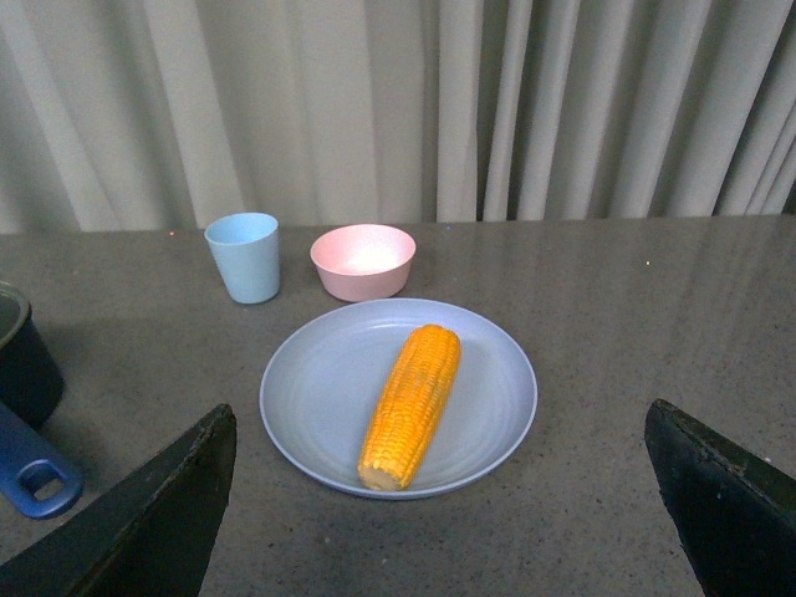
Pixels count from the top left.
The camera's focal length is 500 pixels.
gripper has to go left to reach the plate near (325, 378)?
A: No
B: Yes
B
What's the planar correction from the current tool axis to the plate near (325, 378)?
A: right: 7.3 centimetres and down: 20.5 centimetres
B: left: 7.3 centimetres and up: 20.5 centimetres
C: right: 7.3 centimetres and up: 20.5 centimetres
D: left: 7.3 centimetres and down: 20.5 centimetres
D
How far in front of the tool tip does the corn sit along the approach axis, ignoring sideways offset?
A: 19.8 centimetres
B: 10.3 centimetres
A
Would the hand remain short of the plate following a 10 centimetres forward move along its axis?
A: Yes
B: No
A
